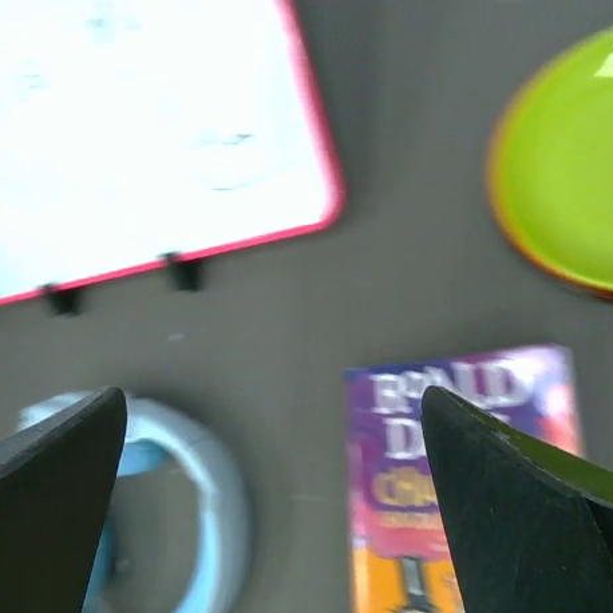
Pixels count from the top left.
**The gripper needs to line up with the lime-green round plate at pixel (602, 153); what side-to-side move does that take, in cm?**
18.1 right

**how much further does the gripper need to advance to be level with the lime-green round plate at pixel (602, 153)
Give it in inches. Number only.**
7.0

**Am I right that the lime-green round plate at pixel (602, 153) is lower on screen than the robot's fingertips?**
no

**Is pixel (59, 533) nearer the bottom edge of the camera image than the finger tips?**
yes

